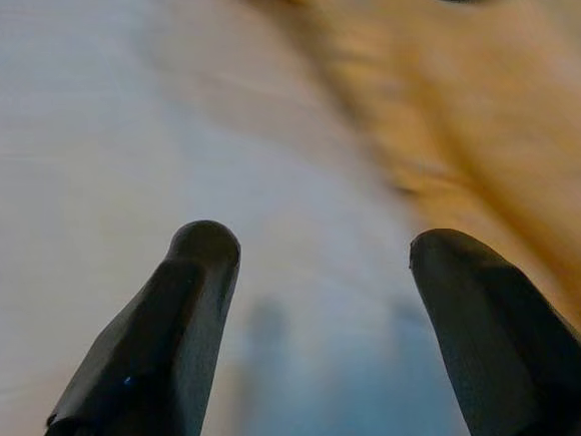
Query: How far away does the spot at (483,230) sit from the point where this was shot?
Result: 0.172 metres
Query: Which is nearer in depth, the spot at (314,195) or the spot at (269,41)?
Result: the spot at (314,195)
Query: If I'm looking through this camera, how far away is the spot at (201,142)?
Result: 0.210 metres
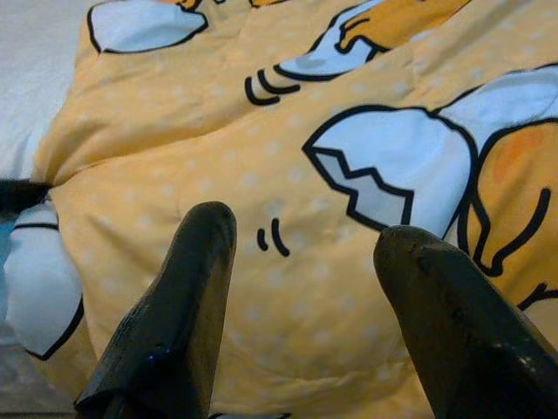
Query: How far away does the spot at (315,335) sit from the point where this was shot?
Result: 0.222 metres
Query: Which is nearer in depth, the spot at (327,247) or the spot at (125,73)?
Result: the spot at (327,247)
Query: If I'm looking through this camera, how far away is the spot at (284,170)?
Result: 0.223 metres
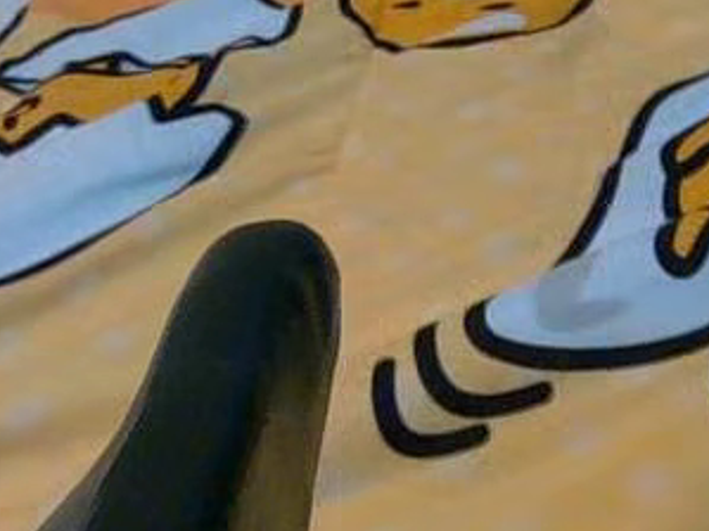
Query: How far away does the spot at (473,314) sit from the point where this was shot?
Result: 0.256 metres
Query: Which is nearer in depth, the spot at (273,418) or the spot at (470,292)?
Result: the spot at (273,418)
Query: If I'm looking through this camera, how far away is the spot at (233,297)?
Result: 0.085 metres
